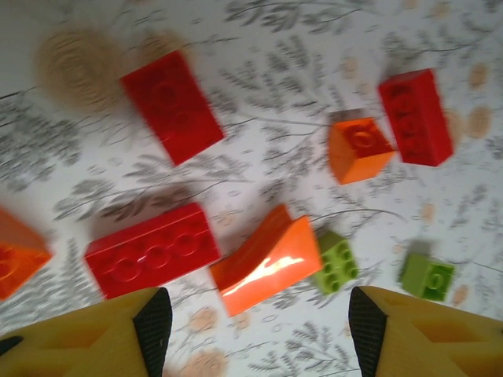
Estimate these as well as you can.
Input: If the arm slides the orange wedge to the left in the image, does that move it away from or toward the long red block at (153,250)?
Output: toward
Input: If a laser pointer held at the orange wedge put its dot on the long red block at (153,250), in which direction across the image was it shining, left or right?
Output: left
